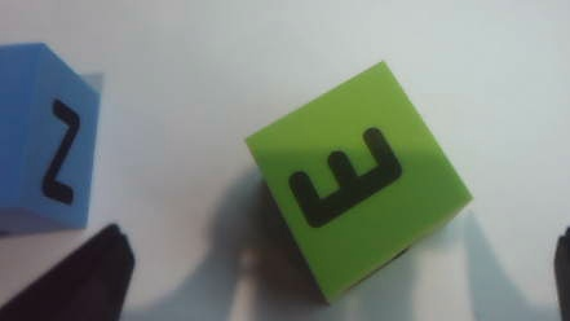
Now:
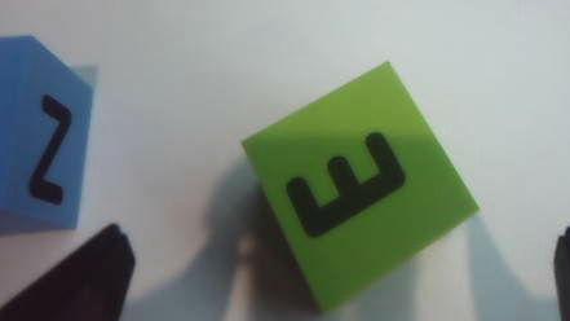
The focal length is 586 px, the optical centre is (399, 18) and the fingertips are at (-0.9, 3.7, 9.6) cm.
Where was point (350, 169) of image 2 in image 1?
[349, 162]
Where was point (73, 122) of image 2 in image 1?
[81, 126]
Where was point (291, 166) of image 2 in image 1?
[293, 161]
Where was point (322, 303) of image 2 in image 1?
[323, 287]
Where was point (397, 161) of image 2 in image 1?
[394, 154]
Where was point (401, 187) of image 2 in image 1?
[398, 178]
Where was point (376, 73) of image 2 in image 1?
[372, 72]
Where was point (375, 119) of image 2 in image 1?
[372, 116]
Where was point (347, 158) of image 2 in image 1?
[345, 153]
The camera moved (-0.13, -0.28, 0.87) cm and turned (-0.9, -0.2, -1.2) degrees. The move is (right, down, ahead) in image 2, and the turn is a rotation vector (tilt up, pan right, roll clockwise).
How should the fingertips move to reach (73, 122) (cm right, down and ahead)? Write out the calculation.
Match in image 1: (81, 126)
Lens distortion: small
Without the rotation = (81, 126) rotated by (0.9, 0.2, 1.2) degrees = (82, 110)
Parallax in y = 110 − 122 = -12 px
Pixels from centre = 110 − 18 = 92 px
Depth = (focal length × move down − pixels from centre × move ahead) / parallax = (586 × (-0.28) − 92 × 0.87) / (-12) = (-164.08 − 80.04) / (-12) = -244.12 / (-12) = 20.3 cm
Right of the camera = (x − centre x) × depth / focal length = (73 − 399) × 20.3 / 586 = -11.3 cm
Down from the camera = (y − centre y) × depth / focal length = (122 − 18) × 20.3 / 586 = 3.6 cm
From the fingertips = (right, down, depth) − fingertips = (-11.3, 3.6, 20.3) − (-0.9, 3.7, 9.6) = (-10.4, -0.1, 10.7) cm
Between the fingers? no
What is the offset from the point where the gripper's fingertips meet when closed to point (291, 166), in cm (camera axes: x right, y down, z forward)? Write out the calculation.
Match in image 1: (293, 161)
Lens distortion: small
Without the rotation = (293, 161) rotated by (0.9, 0.2, 1.2) degrees = (293, 149)
Parallax in y = 149 − 166 = -17 px
Pixels from centre = 149 − 18 = 131 px
Depth = (focal length × move down − pixels from centre × move ahead) / parallax = (586 × (-0.28) − 131 × 0.87) / (-17) = (-164.08 − 113.97) / (-17) = -278.05 / (-17) = 16.4 cm
Right of the camera = (x − centre x) × depth / focal length = (291 − 399) × 16.4 / 586 = -3.0 cm
Down from the camera = (y − centre y) × depth / focal length = (166 − 18) × 16.4 / 586 = 4.1 cm
From the fingertips = (right, down, depth) − fingertips = (-3.0, 4.1, 16.4) − (-0.9, 3.7, 9.6) = (-2.1, 0.4, 6.8) cm
Between the fingers? no
